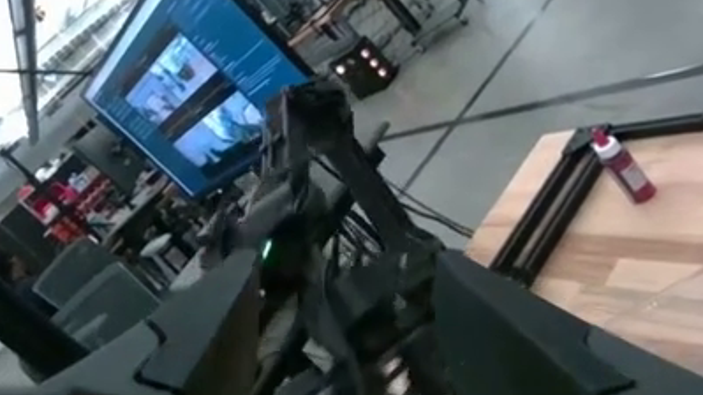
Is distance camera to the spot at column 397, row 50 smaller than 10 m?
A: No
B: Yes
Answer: B: Yes
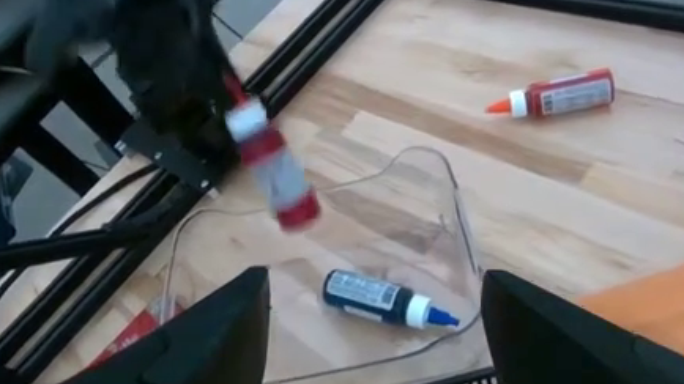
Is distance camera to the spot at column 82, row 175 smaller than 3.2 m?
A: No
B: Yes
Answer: B: Yes
